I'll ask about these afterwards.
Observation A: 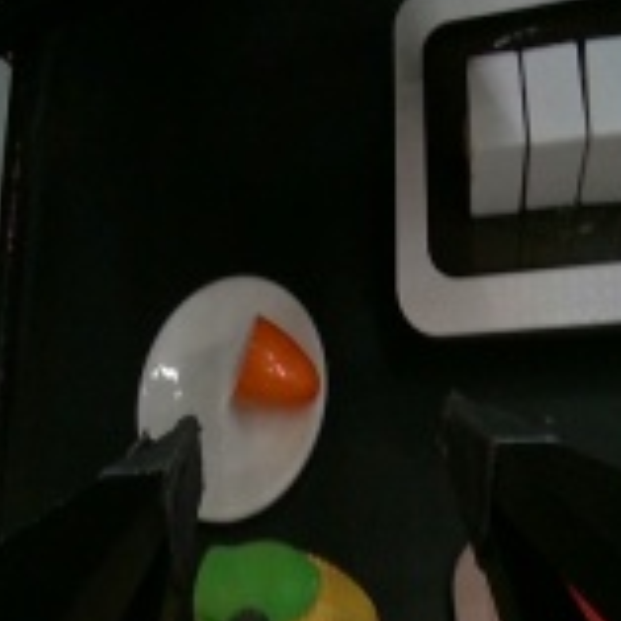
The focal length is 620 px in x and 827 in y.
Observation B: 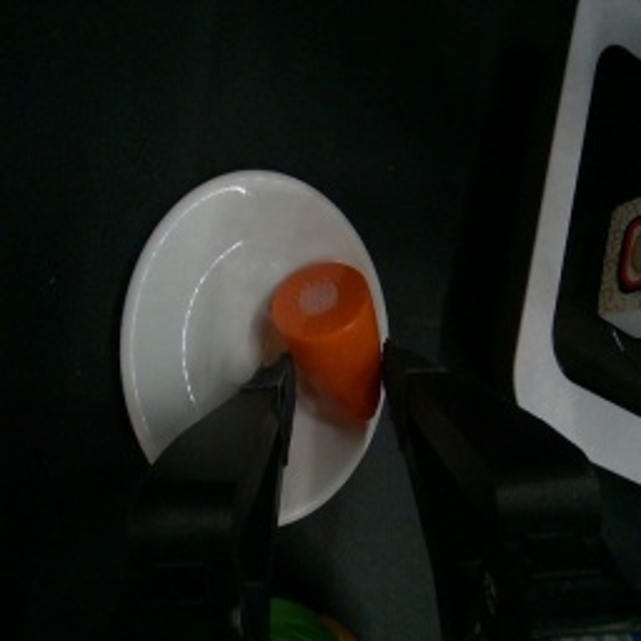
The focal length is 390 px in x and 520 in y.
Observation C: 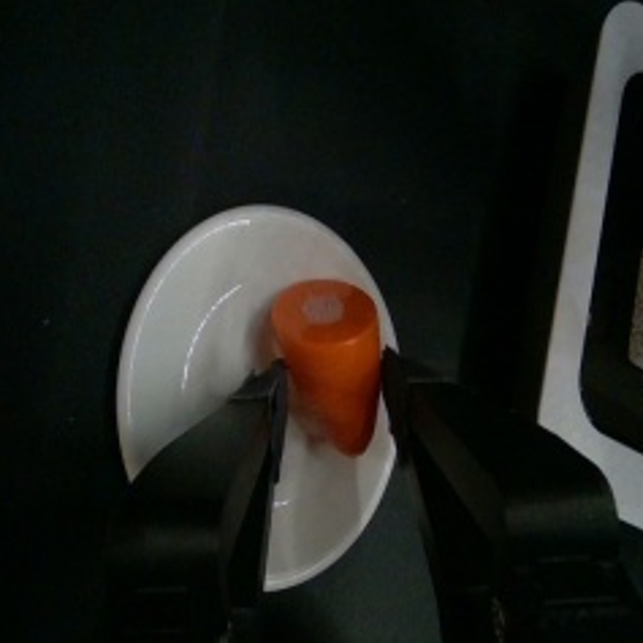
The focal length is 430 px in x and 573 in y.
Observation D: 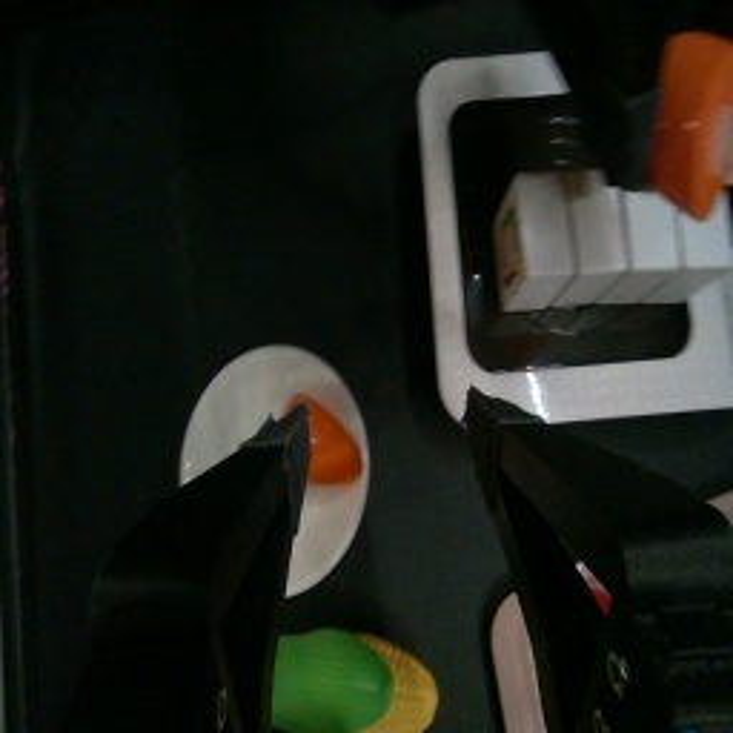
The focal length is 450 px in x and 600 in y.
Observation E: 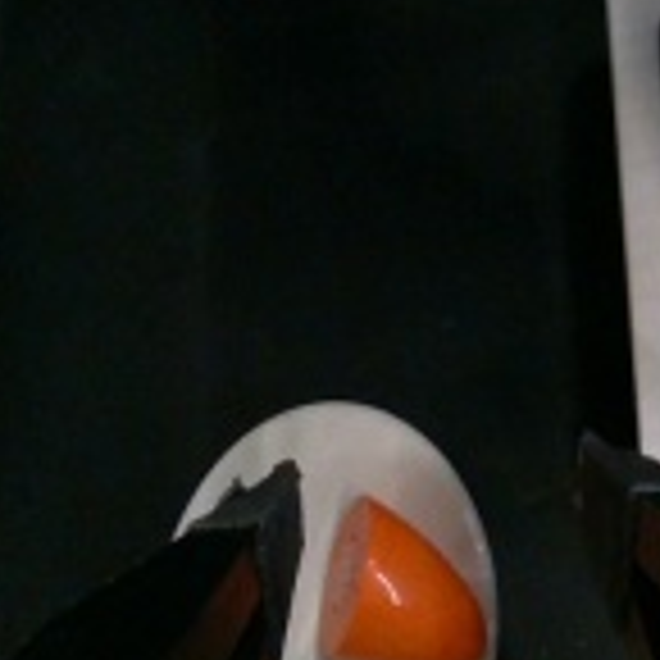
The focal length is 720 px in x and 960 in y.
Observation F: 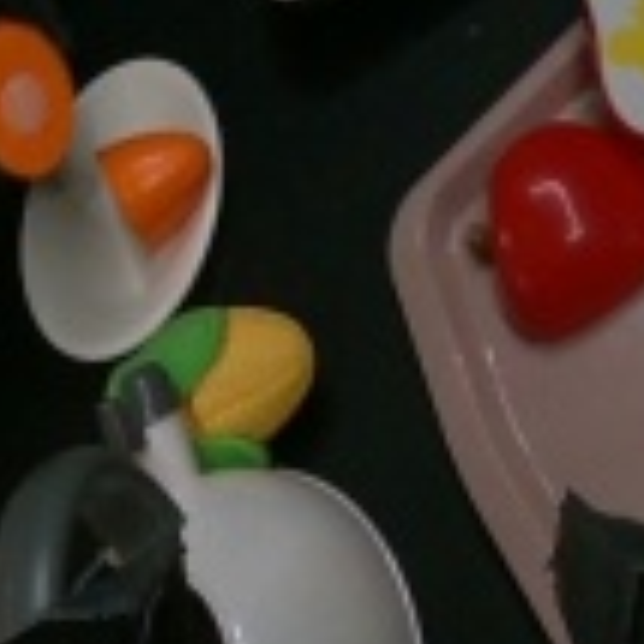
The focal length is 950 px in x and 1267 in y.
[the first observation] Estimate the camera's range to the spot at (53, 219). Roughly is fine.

15 inches.

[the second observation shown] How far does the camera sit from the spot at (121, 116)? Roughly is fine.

5 inches.

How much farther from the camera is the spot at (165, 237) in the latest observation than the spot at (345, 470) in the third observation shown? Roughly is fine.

9 inches.

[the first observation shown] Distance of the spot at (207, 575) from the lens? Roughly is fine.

10 inches.

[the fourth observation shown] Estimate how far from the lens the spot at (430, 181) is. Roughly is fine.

9 inches.

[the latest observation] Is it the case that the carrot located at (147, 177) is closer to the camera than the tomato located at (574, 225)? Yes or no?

No.

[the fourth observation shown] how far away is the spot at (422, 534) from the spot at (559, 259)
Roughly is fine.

5 inches.

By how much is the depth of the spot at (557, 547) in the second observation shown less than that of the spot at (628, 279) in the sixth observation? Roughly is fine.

9 inches.

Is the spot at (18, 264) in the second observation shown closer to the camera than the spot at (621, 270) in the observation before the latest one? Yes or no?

Yes.

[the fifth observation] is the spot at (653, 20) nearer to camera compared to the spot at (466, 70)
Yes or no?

Yes.

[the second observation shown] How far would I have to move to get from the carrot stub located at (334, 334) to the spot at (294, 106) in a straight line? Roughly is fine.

3 inches.

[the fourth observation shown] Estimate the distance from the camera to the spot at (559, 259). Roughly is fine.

7 inches.

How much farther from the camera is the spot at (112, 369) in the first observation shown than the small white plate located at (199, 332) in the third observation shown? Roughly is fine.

8 inches.

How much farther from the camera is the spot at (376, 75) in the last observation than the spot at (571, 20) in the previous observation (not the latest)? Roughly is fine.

4 inches.

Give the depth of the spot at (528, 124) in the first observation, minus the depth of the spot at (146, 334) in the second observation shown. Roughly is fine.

5 inches.

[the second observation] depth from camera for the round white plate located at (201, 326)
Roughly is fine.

6 inches.

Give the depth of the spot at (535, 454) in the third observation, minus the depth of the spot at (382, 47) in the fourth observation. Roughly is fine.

-8 inches.

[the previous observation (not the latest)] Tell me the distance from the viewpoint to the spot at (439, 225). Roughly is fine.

10 inches.

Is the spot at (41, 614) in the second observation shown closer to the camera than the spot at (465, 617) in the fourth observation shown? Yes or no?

Yes.

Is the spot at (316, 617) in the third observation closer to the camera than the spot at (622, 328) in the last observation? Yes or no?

Yes.

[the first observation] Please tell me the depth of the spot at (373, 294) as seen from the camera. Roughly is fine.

13 inches.

